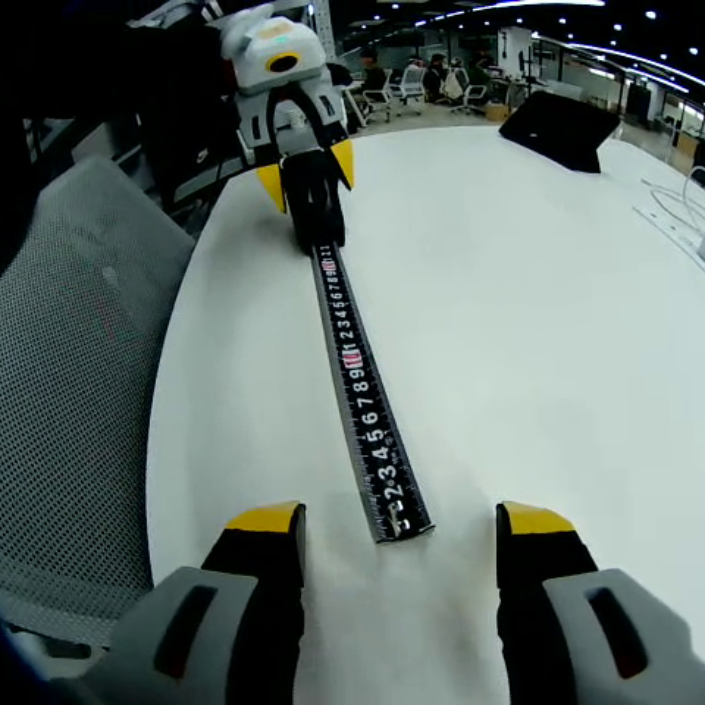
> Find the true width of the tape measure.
I'd estimate 26 millimetres.
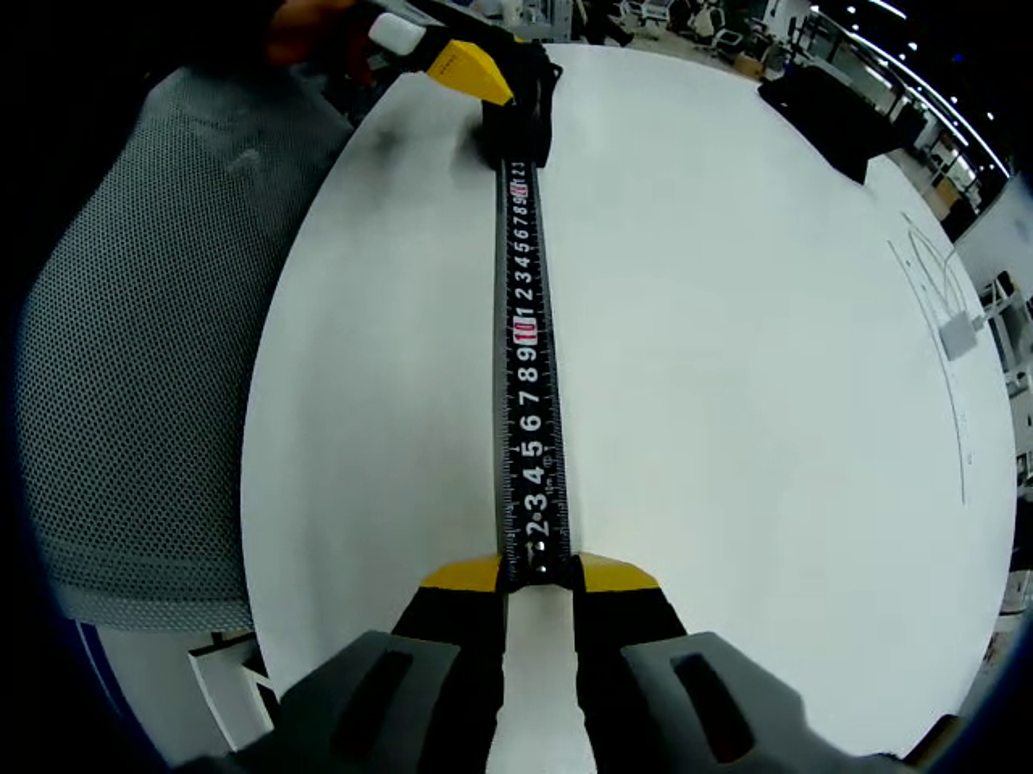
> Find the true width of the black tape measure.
I'd estimate 22 millimetres.
